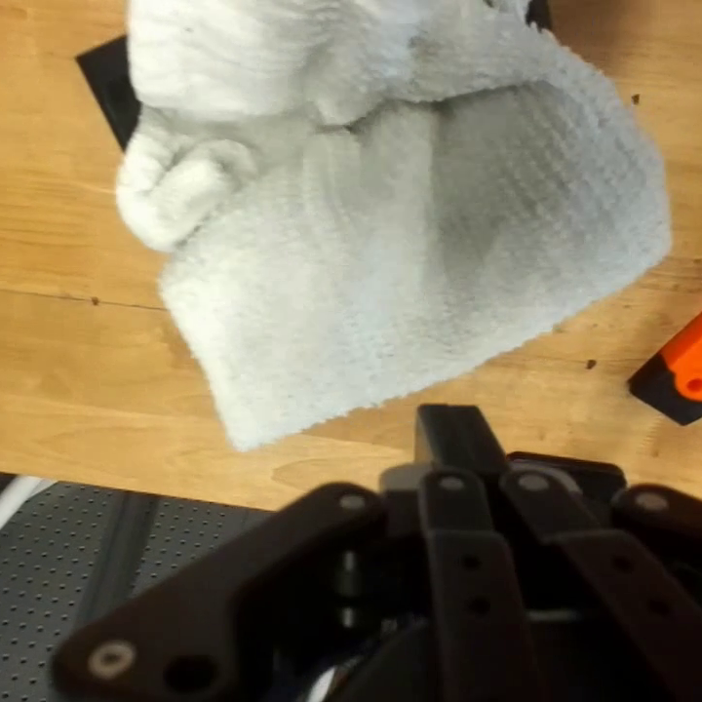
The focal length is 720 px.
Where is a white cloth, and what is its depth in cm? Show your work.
Pixel: (394, 174)
Edge pixels: (143, 241), (606, 79)
Apparent span = sqrt((606 - 143)**2 + (241 - 79)**2) = 491 px
Actual span ~ 14.1 cm
Depth = focal length * actual span / apparent span = 720 * 14.1 / 491 = 20.7 cm
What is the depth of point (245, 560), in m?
0.104
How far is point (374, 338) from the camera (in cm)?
21.2
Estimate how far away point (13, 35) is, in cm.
34.4
